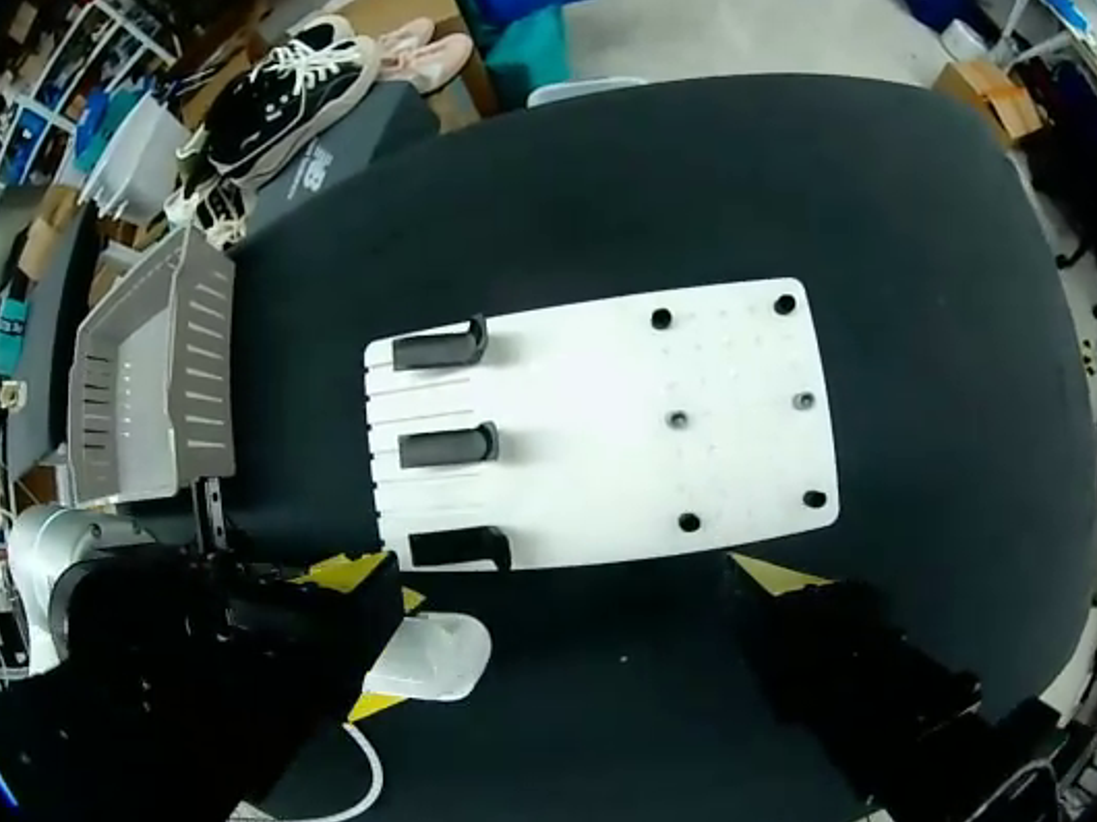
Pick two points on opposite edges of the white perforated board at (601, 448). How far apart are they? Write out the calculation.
Physical size ≈ 15.6 cm
Edges: (583, 306), (616, 561)
Size in the image = sqrt((616 - 583)^2 + (561 - 306)^2) = 257 px
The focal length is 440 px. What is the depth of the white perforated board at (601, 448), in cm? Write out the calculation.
Distance = focal length * physical size / size in the image = 440 * 15.6 / 257 = 26.7 cm
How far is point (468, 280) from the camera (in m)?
0.29
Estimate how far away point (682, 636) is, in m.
0.24
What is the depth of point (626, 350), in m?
0.26
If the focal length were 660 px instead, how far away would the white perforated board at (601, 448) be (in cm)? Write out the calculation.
Distance = focal length * physical size / size in the image = 660 * 15.6 / 257 = 40.1 cm
